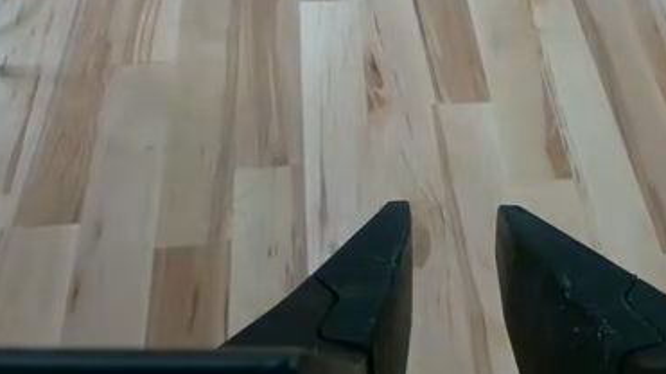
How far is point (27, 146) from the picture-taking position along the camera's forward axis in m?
0.387

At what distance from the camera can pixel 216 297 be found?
13.48 inches

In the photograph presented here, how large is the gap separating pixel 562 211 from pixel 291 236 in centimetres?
17.2

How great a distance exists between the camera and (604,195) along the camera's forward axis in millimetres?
367

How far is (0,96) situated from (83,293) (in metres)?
0.155

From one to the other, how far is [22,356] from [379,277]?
0.146 feet

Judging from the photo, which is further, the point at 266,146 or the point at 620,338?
the point at 266,146

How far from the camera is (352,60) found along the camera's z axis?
417 mm

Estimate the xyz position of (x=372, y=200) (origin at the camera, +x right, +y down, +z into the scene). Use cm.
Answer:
(2.6, 0.8, 36.7)

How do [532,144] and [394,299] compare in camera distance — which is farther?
[532,144]

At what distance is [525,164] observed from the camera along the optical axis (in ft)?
1.240

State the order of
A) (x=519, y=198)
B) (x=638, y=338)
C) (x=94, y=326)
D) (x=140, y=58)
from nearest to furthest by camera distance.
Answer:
(x=638, y=338), (x=94, y=326), (x=519, y=198), (x=140, y=58)

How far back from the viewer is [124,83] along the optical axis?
40.8 cm

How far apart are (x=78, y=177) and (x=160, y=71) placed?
3.55 inches

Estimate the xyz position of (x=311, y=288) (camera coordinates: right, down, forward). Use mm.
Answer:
(-2, 13, 75)

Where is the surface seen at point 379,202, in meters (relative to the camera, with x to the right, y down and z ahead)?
(0.030, 0.009, 0.367)

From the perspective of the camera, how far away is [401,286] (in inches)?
3.25

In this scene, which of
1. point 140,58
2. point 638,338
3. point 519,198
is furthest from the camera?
point 140,58

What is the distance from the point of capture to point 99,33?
0.429 metres

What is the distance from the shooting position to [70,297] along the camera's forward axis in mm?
343

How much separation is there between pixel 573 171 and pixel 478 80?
94 millimetres

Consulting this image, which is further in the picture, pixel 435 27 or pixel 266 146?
pixel 435 27

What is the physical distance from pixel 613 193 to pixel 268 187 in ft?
0.736
